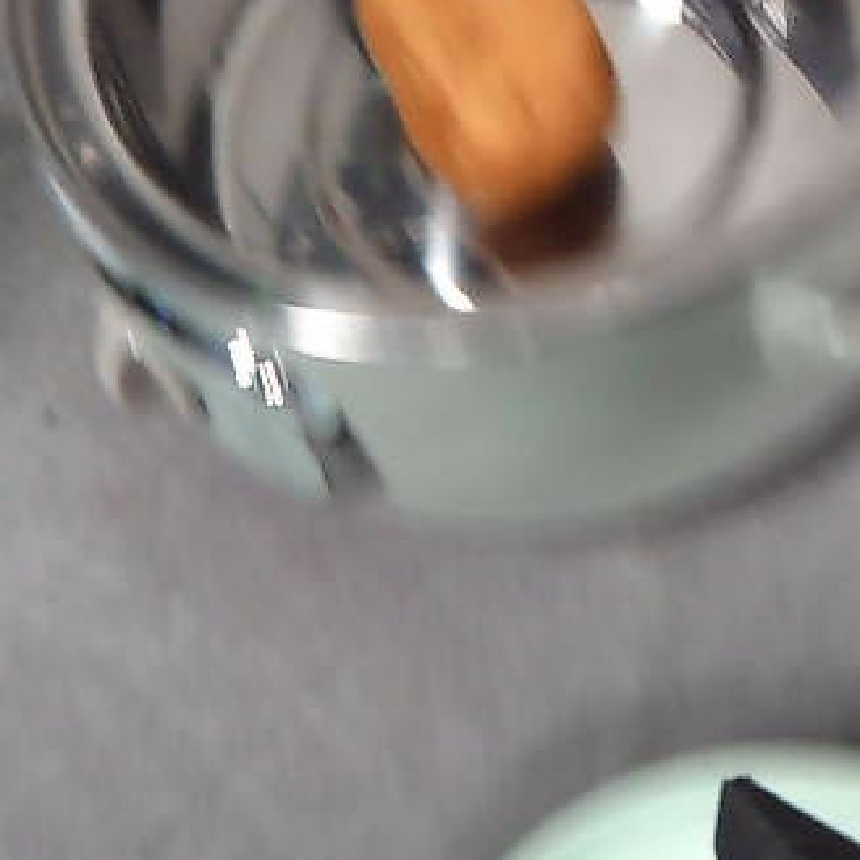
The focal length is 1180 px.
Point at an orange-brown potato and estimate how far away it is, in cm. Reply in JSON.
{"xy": [478, 27], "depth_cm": 29.8}
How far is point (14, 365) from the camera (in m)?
0.428
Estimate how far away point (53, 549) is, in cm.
40.1
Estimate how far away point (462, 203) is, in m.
0.324
